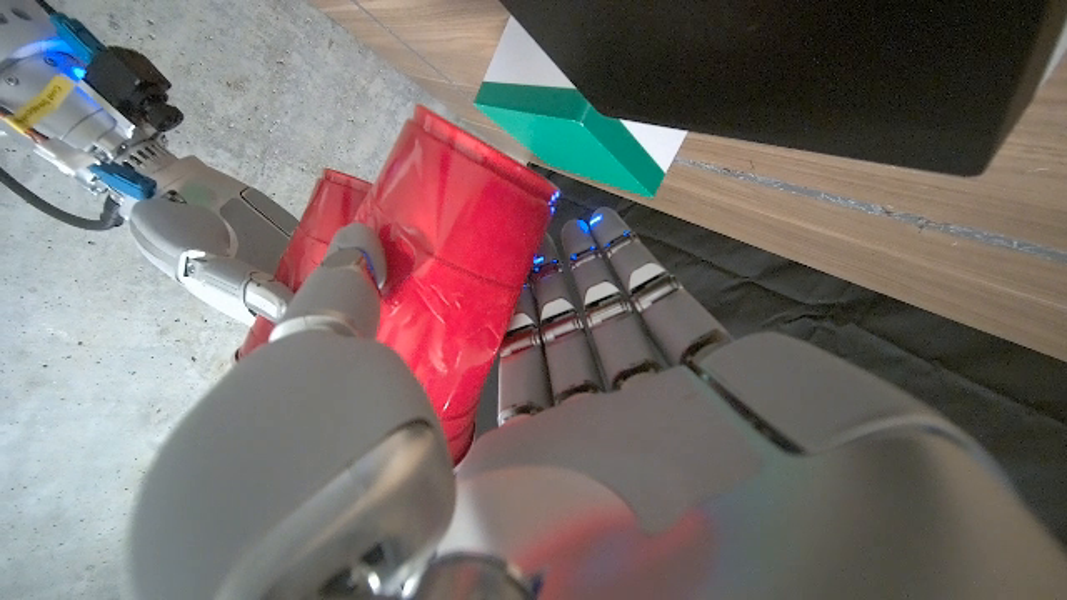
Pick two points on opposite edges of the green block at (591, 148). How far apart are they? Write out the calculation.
Actual size: about 15.8 cm
Opposite edges: (498, 84), (653, 191)
Size in pixels = sqrt((653 - 498)^2 + (191 - 84)^2) = 188 px
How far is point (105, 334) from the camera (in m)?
0.713
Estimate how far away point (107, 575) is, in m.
0.880
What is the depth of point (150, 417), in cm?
81.3
